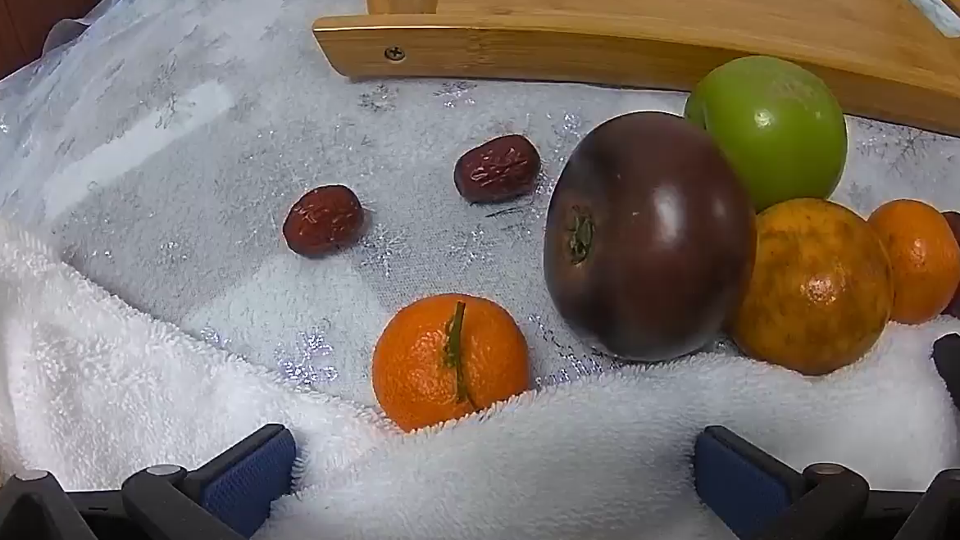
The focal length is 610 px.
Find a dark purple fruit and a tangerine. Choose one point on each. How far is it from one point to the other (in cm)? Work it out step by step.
Dark purple fruit: pixel (649, 244), depth ≈ 13.7 cm
Tangerine: pixel (449, 355), depth ≈ 14.5 cm
Gap across the image ≈ 5.3 cm
Depth gap = 14.5 − 13.7 = 0.8 cm
Total distance = √(gap across the image² + depth gap²) = √(5.3² + 0.8²) = 5.4 cm
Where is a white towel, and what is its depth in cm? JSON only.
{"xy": [563, 492], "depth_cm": 13.1}
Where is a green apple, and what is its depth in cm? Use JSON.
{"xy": [777, 122], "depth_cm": 17.0}
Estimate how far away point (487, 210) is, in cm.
20.1
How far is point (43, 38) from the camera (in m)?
0.318
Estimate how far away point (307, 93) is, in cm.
23.7
